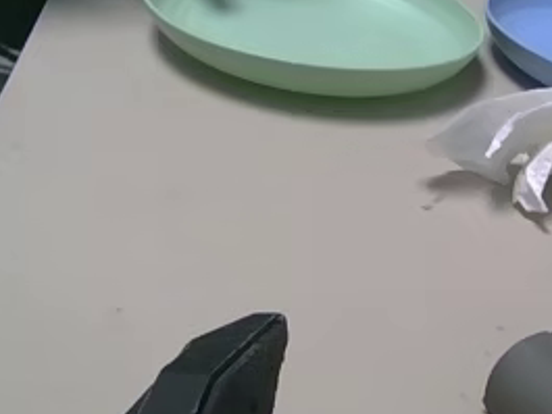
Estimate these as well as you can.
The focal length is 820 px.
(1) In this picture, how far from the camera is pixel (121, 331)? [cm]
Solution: roughly 26.1 centimeters
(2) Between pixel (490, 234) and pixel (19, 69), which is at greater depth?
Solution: pixel (19, 69)
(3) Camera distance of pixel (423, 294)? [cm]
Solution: roughly 29.1 centimeters
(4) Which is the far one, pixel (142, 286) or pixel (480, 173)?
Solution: pixel (480, 173)
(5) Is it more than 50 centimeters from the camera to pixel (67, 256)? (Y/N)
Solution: N
